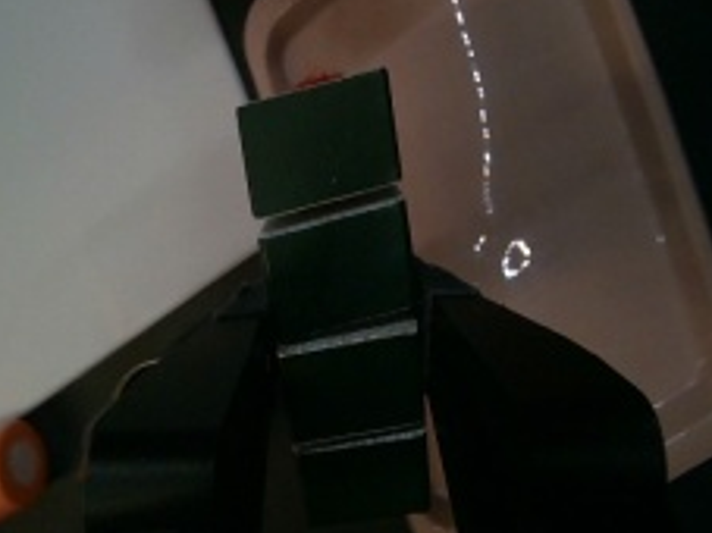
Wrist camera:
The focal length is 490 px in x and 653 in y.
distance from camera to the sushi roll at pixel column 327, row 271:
11 centimeters.
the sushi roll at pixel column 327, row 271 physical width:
3 centimeters.
